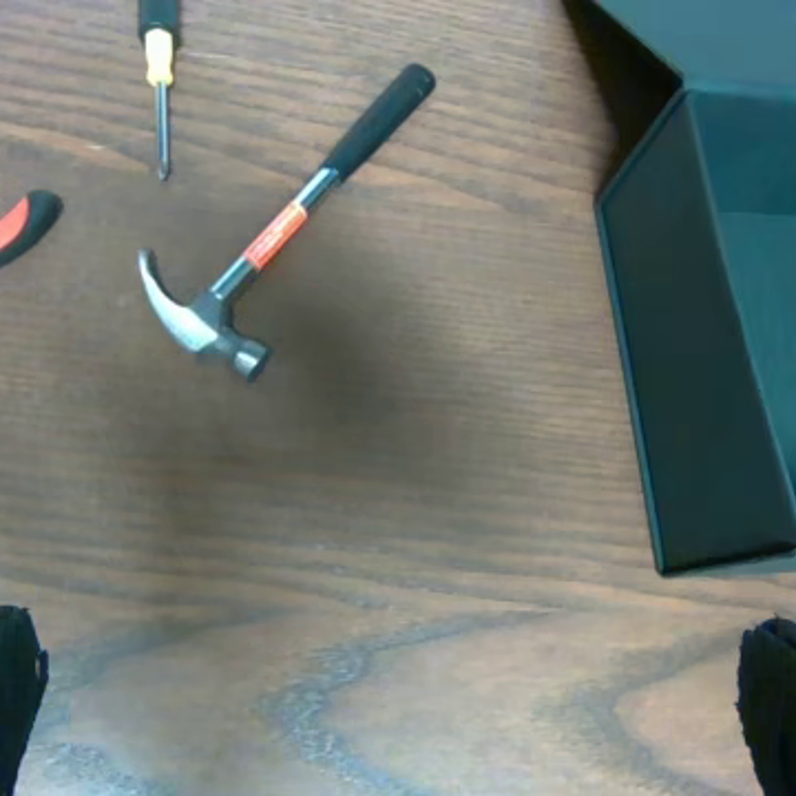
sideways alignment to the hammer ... Left 7.3cm.
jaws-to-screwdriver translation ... Left 10.5cm, then up 6.2cm, then forward 27.9cm.
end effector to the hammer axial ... 19.0cm.
